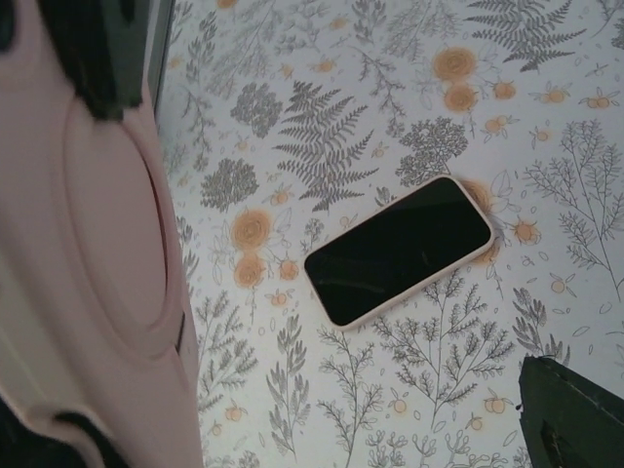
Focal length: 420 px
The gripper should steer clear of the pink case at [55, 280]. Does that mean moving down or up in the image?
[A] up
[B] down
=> [B]
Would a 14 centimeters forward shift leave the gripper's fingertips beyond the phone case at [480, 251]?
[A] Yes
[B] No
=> [B]
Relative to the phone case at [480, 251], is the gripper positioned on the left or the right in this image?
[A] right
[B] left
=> [B]
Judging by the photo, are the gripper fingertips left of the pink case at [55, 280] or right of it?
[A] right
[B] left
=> [A]
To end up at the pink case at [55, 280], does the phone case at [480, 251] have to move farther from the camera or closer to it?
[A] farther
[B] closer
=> [B]
